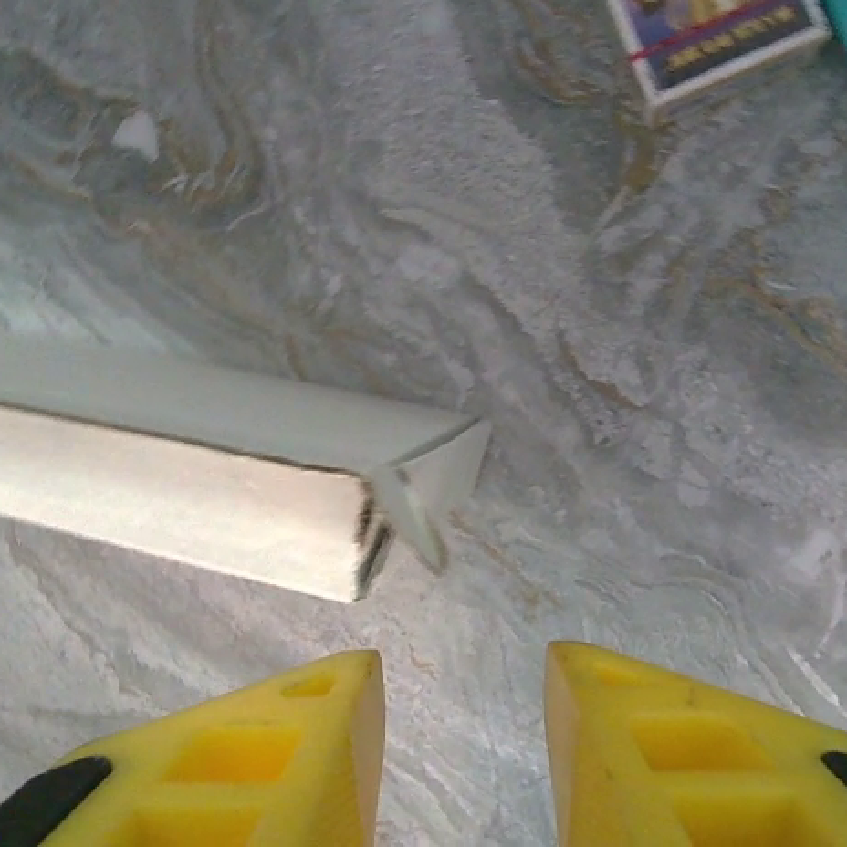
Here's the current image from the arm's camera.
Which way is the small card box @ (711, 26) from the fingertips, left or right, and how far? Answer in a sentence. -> That's 8.3 centimetres to the right.
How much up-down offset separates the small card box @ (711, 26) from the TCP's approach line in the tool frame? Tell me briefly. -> Approximately 8.7 centimetres up.
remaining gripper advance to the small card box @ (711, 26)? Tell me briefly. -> Roughly 19.5 centimetres ahead of the tips.
